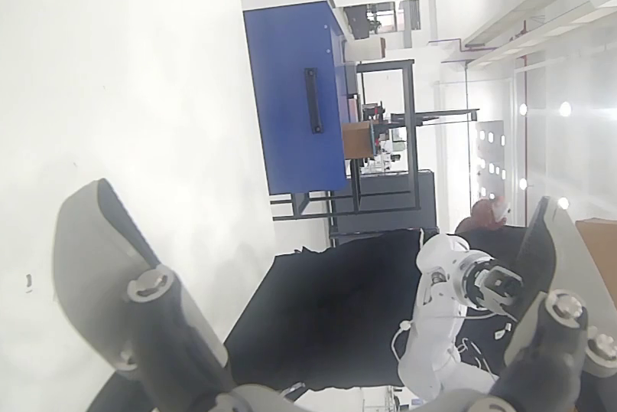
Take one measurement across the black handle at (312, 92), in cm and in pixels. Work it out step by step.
Real size ≈ 13.7 cm
Edge pixels: (310, 68), (316, 133)
Size in the image = √((316 - 310)² + (133 - 68)²) = 65 px
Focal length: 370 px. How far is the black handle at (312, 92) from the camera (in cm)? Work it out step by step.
Depth = focal length × real size / size in the image = 370 × 13.7 / 65 = 78.0 cm
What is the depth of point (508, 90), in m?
6.984
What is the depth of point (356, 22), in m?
6.997
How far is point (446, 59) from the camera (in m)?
7.113
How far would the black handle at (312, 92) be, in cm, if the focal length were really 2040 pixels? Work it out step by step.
Depth = focal length × real size / size in the image = 2040 × 13.7 / 65 = 430.0 cm
